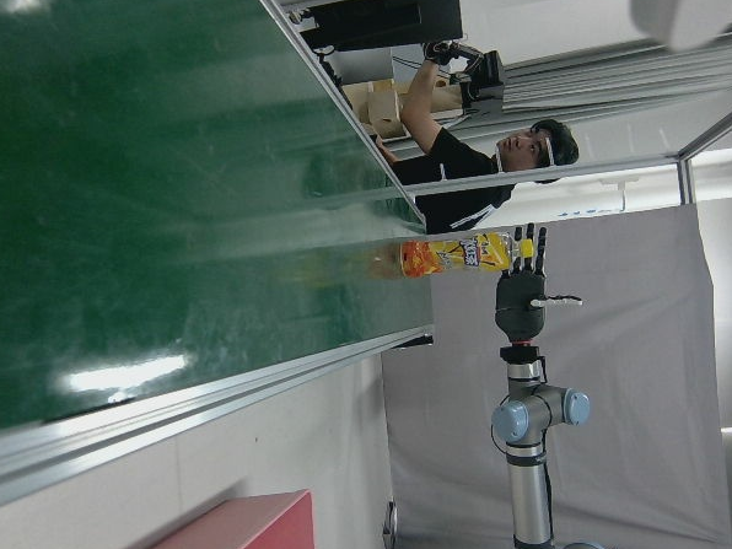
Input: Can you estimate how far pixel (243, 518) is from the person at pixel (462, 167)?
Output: 149.7 cm.
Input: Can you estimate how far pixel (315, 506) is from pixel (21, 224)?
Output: 96.1 cm.
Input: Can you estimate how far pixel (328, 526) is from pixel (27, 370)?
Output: 102.3 cm.
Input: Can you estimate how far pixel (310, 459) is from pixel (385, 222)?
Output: 45.9 cm.
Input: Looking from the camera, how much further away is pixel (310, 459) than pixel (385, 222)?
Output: 15.4 cm.
